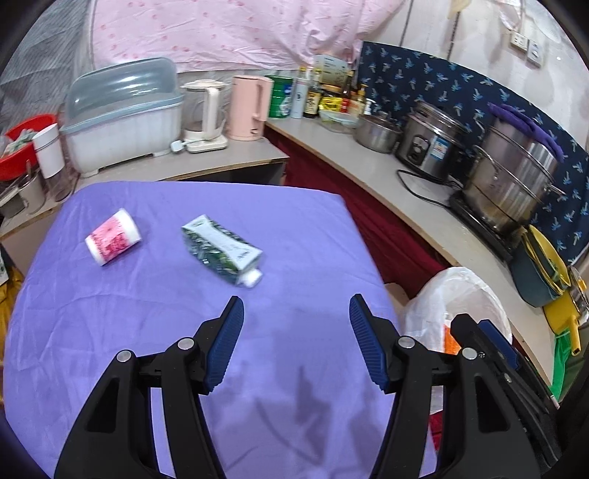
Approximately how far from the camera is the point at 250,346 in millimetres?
250

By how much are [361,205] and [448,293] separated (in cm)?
35.6

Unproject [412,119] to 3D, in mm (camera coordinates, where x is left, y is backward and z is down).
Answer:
(-425, -662, -434)

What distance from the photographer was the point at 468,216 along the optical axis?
51.2 centimetres

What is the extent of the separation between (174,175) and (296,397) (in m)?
0.565

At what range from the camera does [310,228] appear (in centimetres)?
43.2

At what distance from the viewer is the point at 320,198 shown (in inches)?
20.19

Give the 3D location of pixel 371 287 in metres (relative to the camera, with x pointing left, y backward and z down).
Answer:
(-0.129, -0.361, 0.081)

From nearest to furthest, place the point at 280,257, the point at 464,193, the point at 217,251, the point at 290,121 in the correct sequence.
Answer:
the point at 217,251, the point at 280,257, the point at 464,193, the point at 290,121

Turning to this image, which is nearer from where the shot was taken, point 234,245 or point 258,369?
point 258,369

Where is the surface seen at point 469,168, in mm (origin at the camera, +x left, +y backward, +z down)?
(-765, -741, -311)

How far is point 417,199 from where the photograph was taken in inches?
22.20

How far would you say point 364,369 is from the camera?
25.5cm

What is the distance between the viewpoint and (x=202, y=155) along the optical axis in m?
0.622

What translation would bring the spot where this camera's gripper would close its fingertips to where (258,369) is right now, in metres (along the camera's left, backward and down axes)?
(0.042, -0.101, 0.117)

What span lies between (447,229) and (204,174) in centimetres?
67.2

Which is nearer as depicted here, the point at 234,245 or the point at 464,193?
the point at 234,245

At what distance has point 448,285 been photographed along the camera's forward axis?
1.252 ft

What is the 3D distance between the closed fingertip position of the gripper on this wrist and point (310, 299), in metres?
0.197

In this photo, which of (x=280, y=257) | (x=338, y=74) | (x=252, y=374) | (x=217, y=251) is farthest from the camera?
(x=338, y=74)

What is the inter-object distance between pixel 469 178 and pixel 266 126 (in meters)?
0.759

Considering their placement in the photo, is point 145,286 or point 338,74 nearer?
point 145,286

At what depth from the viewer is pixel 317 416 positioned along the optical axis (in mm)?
201

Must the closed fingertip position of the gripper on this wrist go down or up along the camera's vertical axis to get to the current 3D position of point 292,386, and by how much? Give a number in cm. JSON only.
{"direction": "down", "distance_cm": 13.7}

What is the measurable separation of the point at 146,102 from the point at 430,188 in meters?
0.914

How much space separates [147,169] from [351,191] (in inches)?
23.85

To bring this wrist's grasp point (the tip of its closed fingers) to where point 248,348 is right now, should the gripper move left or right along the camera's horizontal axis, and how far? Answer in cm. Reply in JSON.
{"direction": "left", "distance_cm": 5.7}
